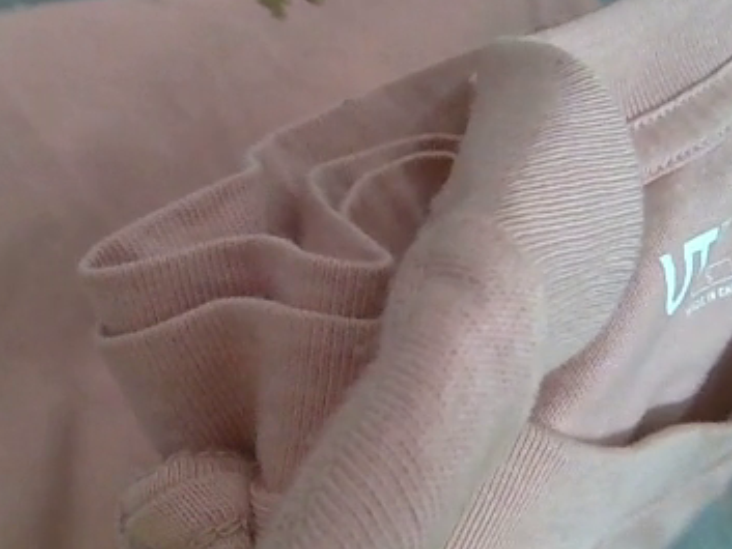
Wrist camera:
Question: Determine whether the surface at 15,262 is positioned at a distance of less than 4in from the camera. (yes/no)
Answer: no

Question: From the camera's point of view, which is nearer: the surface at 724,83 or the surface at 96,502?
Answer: It's the surface at 724,83.

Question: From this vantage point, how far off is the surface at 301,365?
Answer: I'd say 3.5in.

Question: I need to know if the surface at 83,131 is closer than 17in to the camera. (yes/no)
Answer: yes

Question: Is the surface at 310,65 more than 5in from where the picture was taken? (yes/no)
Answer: yes

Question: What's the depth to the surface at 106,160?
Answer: About 7.1in.

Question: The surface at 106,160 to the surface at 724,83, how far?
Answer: roughly 4.8in

